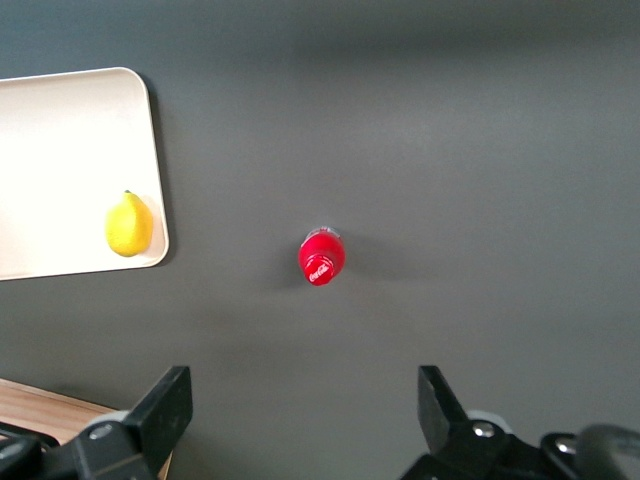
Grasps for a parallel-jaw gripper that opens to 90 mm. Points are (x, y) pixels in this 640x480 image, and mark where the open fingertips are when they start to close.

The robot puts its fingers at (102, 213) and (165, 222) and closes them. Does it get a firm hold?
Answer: Yes

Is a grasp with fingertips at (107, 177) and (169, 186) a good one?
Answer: No

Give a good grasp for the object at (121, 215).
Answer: [[103, 215], [164, 225]]

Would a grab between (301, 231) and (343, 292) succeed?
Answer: Yes

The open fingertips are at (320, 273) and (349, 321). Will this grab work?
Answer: No

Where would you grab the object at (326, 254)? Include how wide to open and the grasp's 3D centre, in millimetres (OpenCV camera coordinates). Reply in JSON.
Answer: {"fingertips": [[293, 240], [347, 283]], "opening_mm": 74, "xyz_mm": [-4, 23, 406]}

